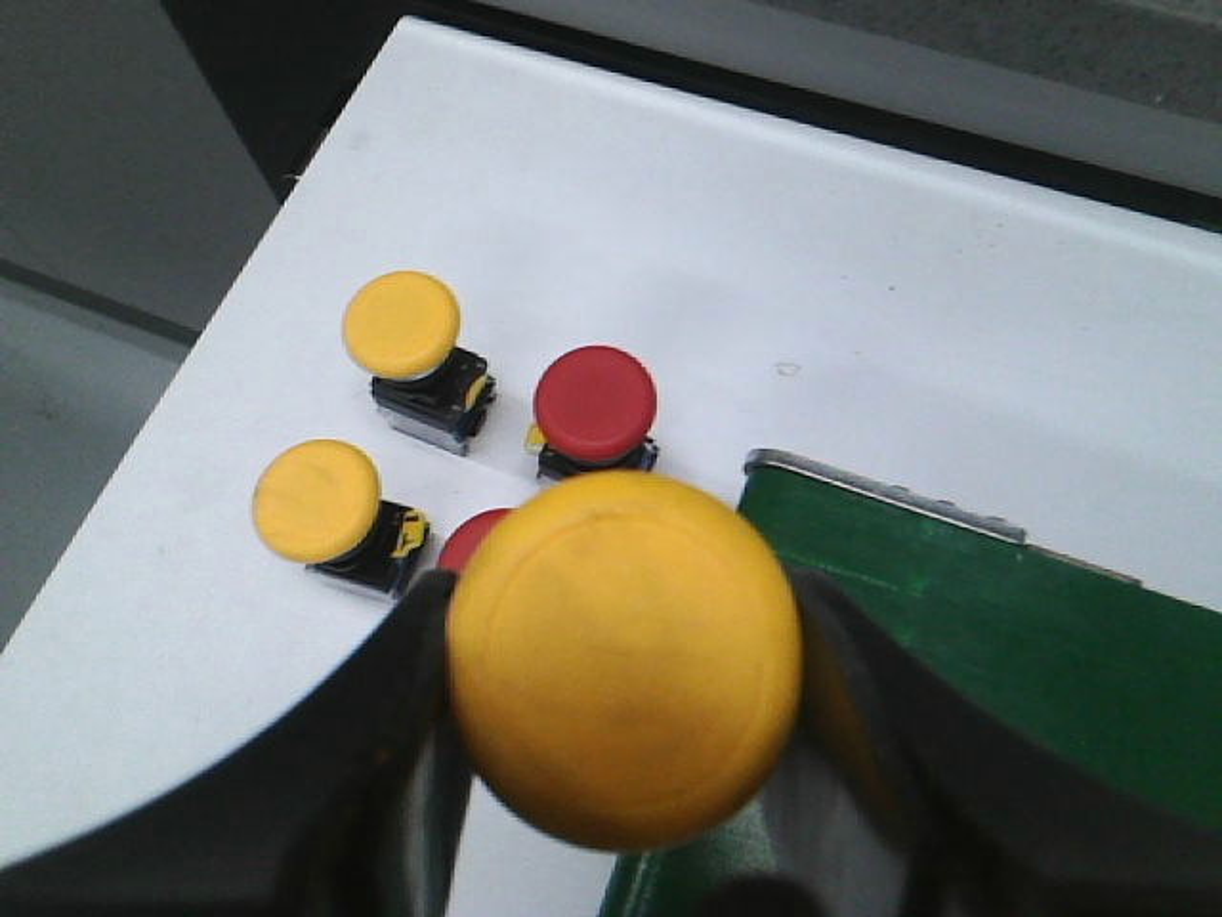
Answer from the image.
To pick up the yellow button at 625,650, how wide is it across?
1.5 in.

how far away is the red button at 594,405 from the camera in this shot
11.2 in.

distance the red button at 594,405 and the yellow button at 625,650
7.4 in.

